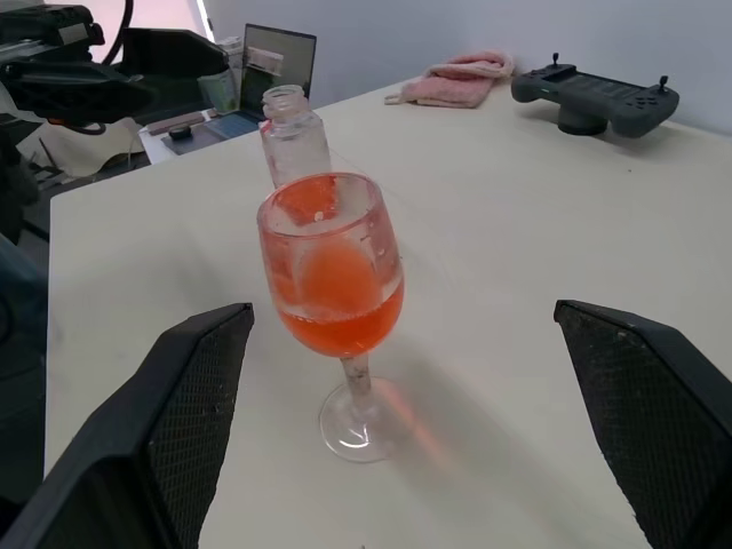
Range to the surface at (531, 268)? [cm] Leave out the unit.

41.5

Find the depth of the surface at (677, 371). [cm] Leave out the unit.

6.6

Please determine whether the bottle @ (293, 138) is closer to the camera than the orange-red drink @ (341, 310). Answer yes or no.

no

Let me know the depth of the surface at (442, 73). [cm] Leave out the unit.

80.9

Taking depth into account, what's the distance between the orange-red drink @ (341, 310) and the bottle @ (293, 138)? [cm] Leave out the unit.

24.3

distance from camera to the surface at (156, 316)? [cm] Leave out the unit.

42.4

